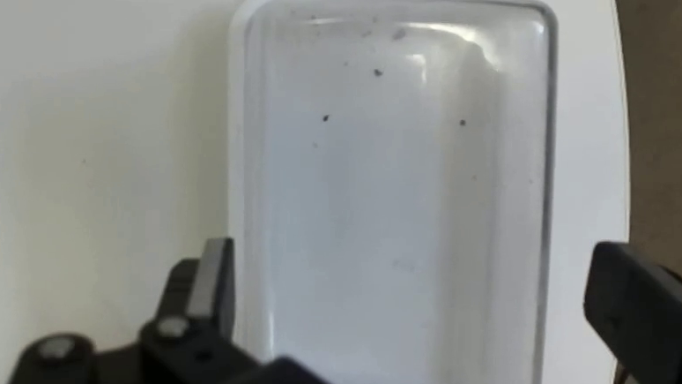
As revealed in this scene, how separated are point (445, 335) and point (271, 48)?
127 mm

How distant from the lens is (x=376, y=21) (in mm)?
233

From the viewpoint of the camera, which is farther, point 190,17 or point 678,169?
point 678,169

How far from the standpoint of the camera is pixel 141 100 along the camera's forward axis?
247 millimetres

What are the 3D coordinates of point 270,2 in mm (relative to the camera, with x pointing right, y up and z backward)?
(-25, 66, -224)

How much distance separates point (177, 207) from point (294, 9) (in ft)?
0.29

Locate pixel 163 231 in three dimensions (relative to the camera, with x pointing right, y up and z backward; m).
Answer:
(-0.071, -0.016, -0.253)

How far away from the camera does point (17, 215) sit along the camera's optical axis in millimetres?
249

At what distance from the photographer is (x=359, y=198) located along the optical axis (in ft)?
0.81

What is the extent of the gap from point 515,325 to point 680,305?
0.12 m

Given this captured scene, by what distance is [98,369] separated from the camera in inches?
4.11

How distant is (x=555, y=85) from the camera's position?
24.5 centimetres

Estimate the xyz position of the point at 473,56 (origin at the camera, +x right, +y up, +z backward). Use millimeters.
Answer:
(48, 49, -240)

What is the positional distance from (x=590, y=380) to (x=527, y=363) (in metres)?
0.03

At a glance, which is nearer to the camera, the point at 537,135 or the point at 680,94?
the point at 537,135

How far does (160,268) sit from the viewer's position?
0.836 ft

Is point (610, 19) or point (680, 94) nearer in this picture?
point (610, 19)

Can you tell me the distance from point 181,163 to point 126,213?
0.098 ft

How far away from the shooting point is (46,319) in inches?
10.04

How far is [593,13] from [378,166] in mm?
96

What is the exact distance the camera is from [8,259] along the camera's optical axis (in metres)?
0.25
